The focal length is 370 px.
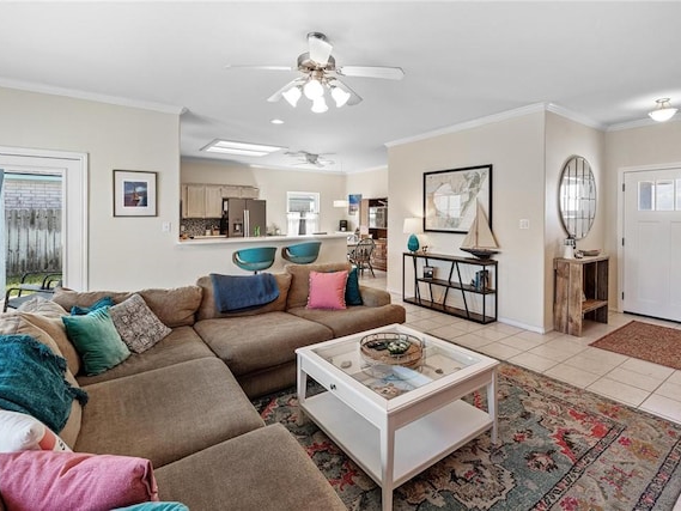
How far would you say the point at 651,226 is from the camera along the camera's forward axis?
4588 mm

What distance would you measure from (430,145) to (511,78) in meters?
2.14

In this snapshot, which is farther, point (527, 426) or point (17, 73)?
point (17, 73)

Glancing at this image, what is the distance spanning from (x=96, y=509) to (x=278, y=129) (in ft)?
17.0

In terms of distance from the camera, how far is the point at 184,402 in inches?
71.8

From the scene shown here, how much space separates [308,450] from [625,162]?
17.5 ft

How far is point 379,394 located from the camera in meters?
1.81

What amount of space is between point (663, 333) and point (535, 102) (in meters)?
3.00

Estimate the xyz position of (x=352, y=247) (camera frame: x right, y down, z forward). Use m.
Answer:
(0.31, -0.20, 9.00)

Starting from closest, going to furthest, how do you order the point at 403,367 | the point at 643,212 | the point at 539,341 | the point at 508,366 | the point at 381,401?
the point at 381,401
the point at 403,367
the point at 508,366
the point at 539,341
the point at 643,212

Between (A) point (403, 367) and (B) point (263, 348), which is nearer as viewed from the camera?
(A) point (403, 367)

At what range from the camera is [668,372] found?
9.99 feet

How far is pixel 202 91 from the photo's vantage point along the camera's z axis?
377 cm

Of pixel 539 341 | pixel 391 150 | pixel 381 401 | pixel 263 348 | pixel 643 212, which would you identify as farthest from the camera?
pixel 391 150

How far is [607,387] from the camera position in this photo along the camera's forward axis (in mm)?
2822

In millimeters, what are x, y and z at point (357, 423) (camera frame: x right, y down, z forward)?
(99, 957, 2097)

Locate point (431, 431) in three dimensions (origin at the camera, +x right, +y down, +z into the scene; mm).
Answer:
(502, 967, 2002)

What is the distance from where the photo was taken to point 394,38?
2.62m

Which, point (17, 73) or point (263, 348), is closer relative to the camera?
point (263, 348)

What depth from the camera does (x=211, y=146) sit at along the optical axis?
6.57 m

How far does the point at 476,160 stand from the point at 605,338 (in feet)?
8.40

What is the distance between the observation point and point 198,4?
7.42 feet

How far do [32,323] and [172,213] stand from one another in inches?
105
